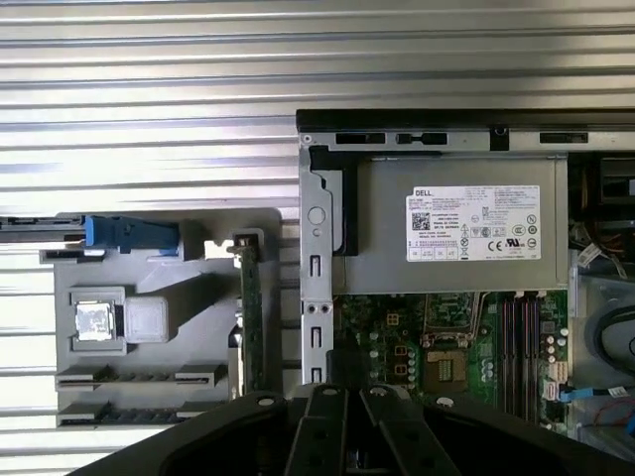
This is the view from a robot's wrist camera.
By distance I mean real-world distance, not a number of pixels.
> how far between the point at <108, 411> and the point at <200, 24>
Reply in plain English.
roughly 38 centimetres
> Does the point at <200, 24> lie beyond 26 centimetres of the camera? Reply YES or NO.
YES
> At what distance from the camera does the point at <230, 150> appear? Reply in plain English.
Roughly 38 centimetres from the viewpoint.
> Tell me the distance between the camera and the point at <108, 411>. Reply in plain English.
That's 37 centimetres.
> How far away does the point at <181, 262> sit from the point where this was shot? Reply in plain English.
37 centimetres, roughly.
